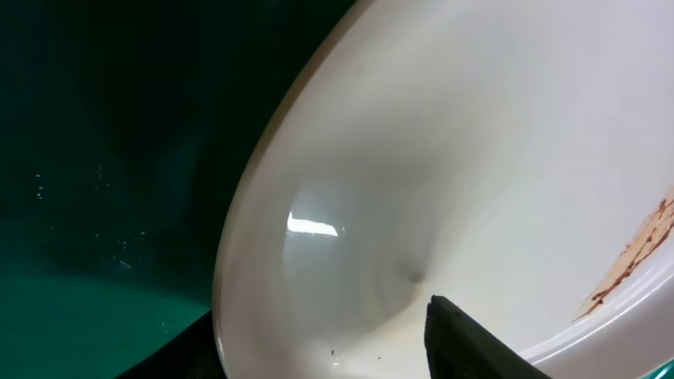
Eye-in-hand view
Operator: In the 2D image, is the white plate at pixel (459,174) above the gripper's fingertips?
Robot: yes
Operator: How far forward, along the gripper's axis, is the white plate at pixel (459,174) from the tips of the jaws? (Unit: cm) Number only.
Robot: 1.2
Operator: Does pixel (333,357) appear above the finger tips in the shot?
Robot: no
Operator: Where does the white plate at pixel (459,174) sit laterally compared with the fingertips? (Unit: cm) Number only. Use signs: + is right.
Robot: 3.3
